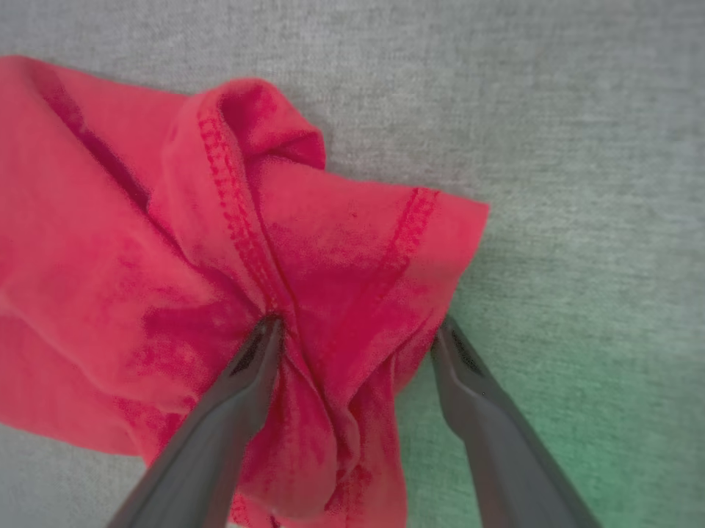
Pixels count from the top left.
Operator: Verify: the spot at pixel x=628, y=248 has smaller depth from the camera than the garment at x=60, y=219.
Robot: Yep
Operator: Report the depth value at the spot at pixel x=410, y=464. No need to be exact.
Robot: Approx. 10 centimeters
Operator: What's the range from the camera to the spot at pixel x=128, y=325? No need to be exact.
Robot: Approx. 11 centimeters
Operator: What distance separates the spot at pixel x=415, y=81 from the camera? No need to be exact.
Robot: Approx. 9 centimeters
